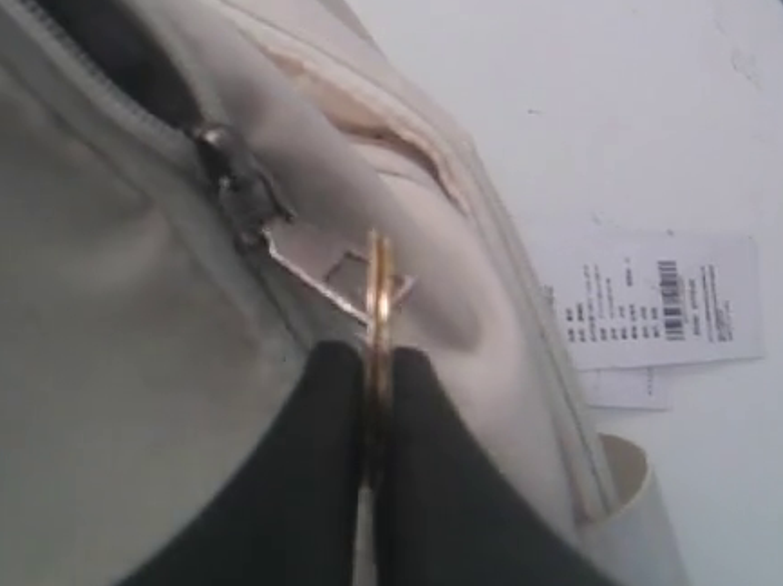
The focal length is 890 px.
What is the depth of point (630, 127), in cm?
34.2
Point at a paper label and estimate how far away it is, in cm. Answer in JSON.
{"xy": [644, 299], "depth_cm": 33.1}
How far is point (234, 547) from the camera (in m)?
0.07
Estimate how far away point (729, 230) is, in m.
0.34
